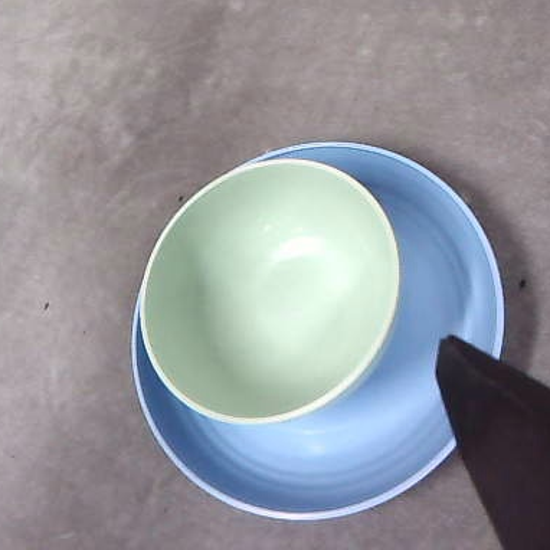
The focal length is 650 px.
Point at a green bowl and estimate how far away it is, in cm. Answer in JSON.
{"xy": [268, 298], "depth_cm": 36.9}
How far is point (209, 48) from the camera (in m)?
0.497
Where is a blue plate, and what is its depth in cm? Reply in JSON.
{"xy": [339, 460], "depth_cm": 31.6}
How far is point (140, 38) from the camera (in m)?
0.542
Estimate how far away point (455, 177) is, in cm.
35.6
